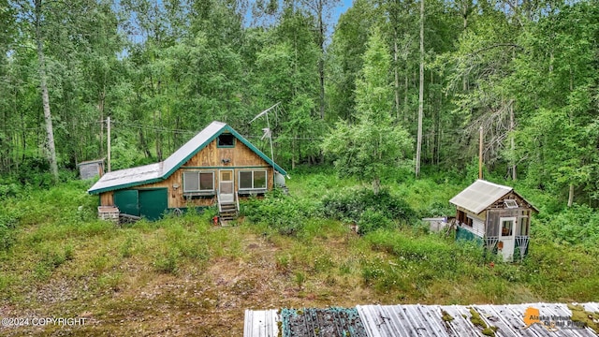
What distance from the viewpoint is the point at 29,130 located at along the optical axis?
78.8 feet

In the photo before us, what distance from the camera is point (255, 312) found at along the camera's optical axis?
537cm

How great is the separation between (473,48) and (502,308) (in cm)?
1644

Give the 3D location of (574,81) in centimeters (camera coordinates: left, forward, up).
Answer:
(-1195, 1508, 377)

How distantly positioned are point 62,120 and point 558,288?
28.8 m

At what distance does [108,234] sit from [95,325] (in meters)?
6.47

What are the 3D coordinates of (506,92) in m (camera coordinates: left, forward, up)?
(-9.93, 16.61, 3.66)

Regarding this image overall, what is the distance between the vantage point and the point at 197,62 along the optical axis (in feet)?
83.9

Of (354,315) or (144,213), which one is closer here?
(354,315)

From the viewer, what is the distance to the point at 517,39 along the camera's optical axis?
18906 millimetres

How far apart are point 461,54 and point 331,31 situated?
12931 mm

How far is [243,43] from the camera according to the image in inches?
1126

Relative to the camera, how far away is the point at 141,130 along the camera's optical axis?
1128 inches

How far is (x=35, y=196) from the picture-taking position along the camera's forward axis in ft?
58.9

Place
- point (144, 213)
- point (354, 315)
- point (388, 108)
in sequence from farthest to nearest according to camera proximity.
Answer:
point (388, 108), point (144, 213), point (354, 315)

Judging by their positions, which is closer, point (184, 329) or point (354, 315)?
point (354, 315)

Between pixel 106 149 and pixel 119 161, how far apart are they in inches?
141

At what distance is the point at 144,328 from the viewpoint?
25.7 feet

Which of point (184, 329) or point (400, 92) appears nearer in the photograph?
point (184, 329)

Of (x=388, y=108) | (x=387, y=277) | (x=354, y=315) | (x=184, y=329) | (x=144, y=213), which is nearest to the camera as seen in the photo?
(x=354, y=315)

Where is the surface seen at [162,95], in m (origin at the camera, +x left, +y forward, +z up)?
(10.44, 26.39, 5.52)

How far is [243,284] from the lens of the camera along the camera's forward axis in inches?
402

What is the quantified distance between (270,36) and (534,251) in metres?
22.5
